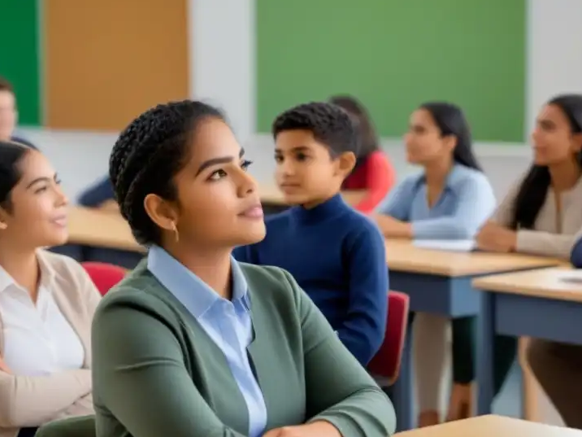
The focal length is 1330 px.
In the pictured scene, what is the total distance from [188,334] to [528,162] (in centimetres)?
453

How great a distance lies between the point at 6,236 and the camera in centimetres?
282

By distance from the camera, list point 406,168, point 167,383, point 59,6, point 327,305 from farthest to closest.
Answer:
point 59,6
point 406,168
point 327,305
point 167,383

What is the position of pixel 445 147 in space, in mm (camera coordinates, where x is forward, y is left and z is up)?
(5259, -609, 280)

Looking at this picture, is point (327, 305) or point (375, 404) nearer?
point (375, 404)

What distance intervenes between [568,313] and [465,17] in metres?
3.01

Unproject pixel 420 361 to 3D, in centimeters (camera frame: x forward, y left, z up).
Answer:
(490, -48, -53)

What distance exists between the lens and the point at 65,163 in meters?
8.52

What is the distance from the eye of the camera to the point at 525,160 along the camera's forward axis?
20.6 feet

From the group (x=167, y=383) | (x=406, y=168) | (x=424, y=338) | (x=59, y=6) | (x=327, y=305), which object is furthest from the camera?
(x=59, y=6)

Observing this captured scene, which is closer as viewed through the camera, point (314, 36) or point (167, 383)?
point (167, 383)

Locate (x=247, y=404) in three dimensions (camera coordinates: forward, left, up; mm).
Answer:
(1948, 64, -272)

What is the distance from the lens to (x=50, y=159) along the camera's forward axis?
28.0 feet

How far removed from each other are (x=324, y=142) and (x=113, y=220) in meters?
2.43

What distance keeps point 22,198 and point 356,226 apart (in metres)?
0.98

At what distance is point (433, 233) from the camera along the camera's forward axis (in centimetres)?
507

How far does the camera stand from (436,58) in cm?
658

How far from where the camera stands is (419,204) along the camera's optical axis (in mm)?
5278

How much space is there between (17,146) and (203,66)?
4.94m

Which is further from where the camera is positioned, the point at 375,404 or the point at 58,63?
the point at 58,63

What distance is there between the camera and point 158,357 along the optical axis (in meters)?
1.84

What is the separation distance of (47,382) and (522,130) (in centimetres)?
407

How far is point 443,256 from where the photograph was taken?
14.6 feet
